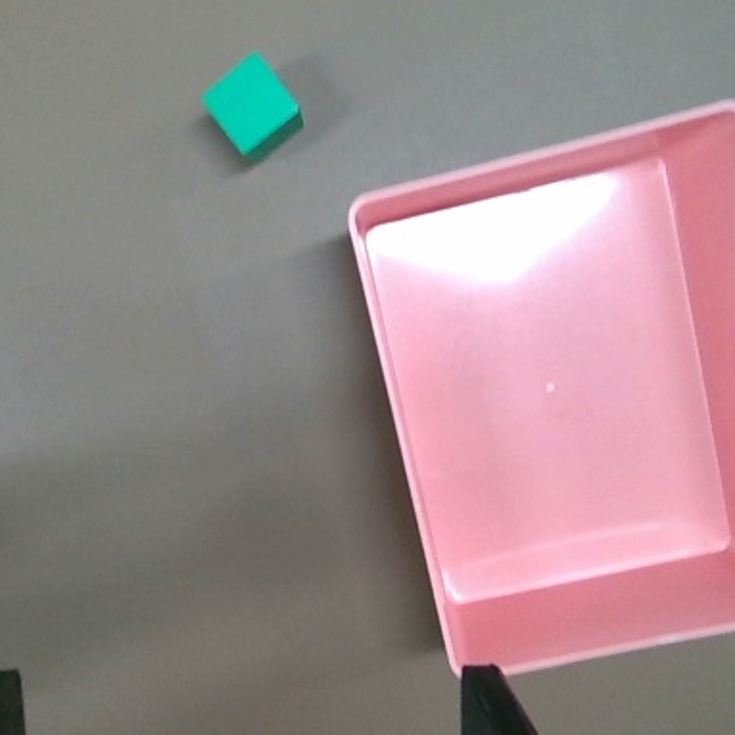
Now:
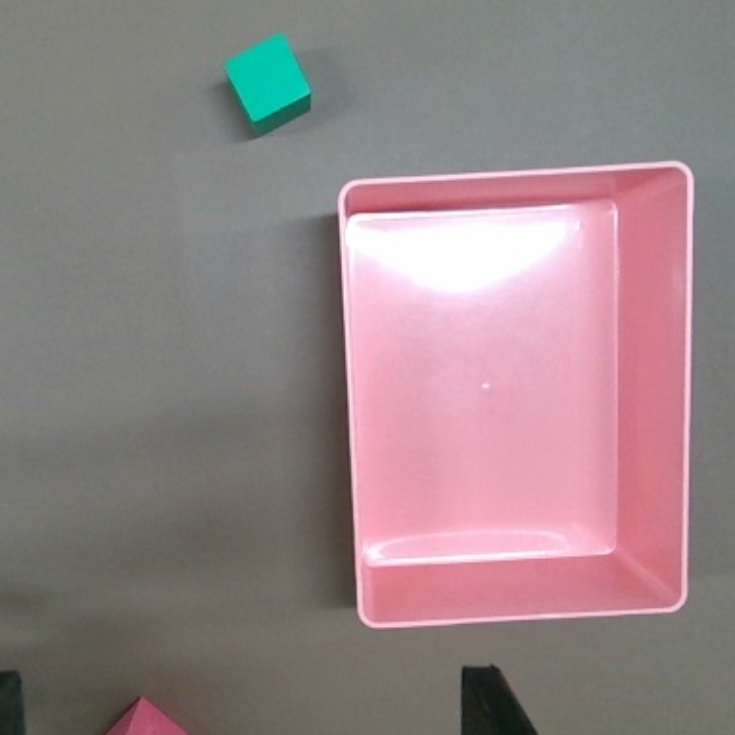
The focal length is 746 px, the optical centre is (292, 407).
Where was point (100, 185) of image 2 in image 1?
[98, 248]
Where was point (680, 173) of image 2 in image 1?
[733, 115]
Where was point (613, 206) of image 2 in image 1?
[659, 163]
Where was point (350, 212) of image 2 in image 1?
[364, 227]
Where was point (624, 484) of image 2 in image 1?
[728, 470]
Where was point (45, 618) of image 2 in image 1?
[122, 707]
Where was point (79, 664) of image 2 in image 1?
out of view
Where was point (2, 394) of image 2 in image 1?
[38, 482]
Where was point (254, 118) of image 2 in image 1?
[244, 149]
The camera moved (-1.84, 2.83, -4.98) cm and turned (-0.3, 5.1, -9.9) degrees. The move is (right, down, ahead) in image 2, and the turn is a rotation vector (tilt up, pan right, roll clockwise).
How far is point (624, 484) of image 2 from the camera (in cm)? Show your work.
In image 1: (728, 470)
Lens distortion: small
Without the rotation = (728, 470) rotated by (0.3, -5.1, 9.9) degrees = (627, 528)
Parallax in y = 528 − 484 = 44 px
Pixels from centre = 528 − 407 = 121 px
Depth = (focal length × move down − pixels from centre × move ahead) ÷ parallax = (746 × 2.83 − 121 × (-4.98)) ÷ 44 = (2111.18 − (-602.58)) ÷ 44 = 2713.76 ÷ 44 = 61.7 cm
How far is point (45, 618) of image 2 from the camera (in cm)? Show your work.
In image 1: (122, 707)
Lens distortion: small
Without the rotation = (122, 707) rotated by (0.3, -5.1, 9.9) degrees = (1, 670)
Parallax in y = 670 − 618 = 52 px
Pixels from centre = 670 − 407 = 263 px
Depth = (focal length × move down − pixels from centre × move ahead) ÷ parallax = (746 × 2.83 − 263 × (-4.98)) ÷ 52 = (2111.18 − (-1309.74)) ÷ 52 = 3420.92 ÷ 52 = 65.8 cm
